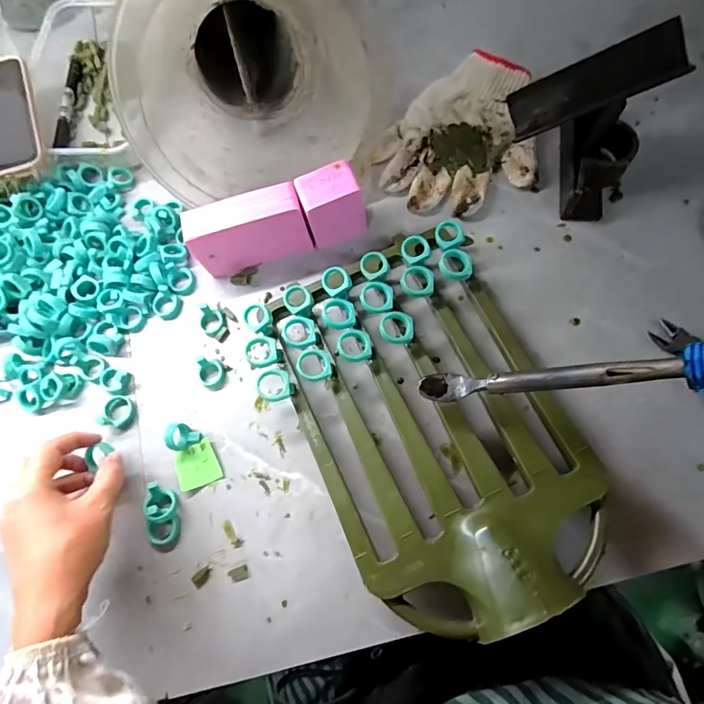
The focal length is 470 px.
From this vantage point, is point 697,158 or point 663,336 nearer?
point 663,336

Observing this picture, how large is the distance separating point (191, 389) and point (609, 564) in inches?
15.41

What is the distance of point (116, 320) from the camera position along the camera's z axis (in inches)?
18.73

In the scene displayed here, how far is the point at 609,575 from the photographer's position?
35.0 cm

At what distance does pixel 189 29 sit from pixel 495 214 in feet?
1.061

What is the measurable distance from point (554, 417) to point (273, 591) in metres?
0.269

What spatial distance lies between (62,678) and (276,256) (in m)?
0.374

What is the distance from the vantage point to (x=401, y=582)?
330 mm

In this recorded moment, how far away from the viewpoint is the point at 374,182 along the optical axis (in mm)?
507

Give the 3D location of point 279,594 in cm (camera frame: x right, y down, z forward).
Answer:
(-6.0, 20.0, 37.7)

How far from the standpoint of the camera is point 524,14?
1.891 feet

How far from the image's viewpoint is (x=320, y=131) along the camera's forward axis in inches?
18.88

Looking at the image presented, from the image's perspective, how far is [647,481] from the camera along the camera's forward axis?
0.379m

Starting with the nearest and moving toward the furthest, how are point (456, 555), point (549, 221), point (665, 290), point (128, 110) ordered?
point (456, 555)
point (128, 110)
point (665, 290)
point (549, 221)

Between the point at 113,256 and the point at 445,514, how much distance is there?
16.15 inches

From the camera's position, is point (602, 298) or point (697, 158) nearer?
point (602, 298)

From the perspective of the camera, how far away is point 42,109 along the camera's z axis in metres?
0.559

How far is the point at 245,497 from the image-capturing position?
0.408 metres

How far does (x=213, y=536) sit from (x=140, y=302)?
23.9 cm

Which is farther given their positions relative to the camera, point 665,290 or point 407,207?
point 407,207

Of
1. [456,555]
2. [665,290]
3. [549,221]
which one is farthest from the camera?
[549,221]

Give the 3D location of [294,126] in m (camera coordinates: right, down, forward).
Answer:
(-0.059, -0.233, 0.503)

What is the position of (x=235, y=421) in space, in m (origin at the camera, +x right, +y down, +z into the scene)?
(-0.107, 0.065, 0.433)
